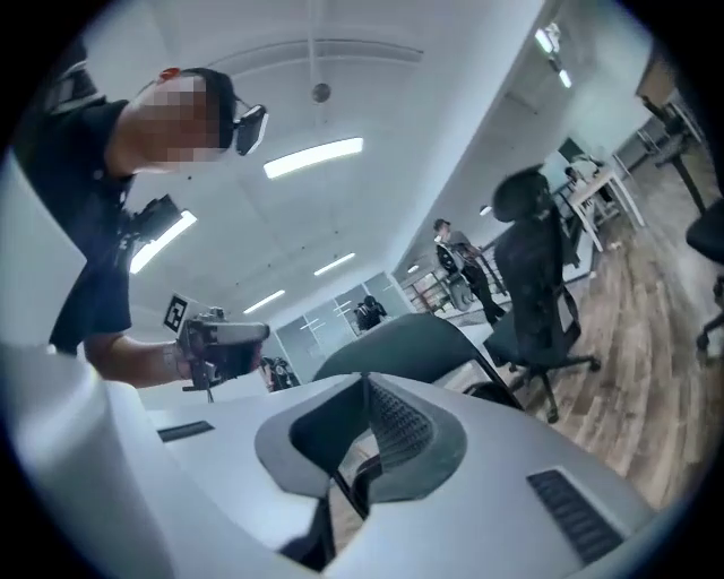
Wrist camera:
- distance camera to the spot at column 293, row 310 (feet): 16.3
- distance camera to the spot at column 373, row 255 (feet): 17.9
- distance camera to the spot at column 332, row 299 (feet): 16.8
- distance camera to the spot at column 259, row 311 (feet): 15.8
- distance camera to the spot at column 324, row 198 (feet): 10.3
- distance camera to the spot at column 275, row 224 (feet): 10.0
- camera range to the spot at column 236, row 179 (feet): 6.1
